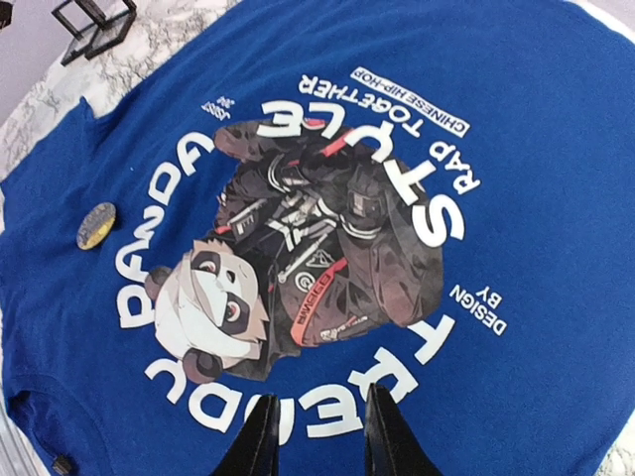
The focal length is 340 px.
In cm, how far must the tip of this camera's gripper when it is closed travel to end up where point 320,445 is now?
8.5

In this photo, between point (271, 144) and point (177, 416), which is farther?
point (271, 144)

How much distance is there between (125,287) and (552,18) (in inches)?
16.41

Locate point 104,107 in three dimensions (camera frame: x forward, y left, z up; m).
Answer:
(0.304, 0.220, 0.138)

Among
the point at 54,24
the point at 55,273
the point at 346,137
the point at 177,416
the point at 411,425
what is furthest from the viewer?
the point at 54,24

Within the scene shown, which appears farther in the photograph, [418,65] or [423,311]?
[418,65]

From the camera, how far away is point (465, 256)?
6.73 inches

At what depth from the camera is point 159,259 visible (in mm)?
212

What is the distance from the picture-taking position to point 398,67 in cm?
22.2

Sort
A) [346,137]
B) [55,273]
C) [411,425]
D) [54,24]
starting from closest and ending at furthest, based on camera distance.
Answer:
1. [411,425]
2. [346,137]
3. [55,273]
4. [54,24]

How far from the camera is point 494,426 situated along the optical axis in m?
0.138

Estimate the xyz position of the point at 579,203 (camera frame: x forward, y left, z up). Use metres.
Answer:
(0.161, -0.163, 0.019)

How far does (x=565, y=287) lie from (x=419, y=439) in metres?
0.113

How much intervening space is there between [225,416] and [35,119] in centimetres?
47.3

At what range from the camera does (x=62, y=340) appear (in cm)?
21.2

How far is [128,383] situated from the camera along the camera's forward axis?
188 mm

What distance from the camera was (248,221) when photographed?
209mm

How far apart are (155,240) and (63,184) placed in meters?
0.158

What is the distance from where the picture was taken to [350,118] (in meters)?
0.216

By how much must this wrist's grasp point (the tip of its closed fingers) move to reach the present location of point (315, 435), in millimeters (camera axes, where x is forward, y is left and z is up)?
(65, -2, -53)

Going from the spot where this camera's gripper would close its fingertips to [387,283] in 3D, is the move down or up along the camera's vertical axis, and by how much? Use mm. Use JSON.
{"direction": "up", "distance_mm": 27}

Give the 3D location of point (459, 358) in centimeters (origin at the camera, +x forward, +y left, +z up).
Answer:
(15.5, -7.7, -6.2)

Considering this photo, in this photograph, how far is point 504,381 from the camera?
5.67 inches

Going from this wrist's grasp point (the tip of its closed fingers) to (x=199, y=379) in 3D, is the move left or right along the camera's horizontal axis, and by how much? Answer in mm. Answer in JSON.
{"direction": "left", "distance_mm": 65}

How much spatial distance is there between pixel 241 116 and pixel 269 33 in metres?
0.103

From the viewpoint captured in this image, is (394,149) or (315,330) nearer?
(315,330)

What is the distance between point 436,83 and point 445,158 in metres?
0.062
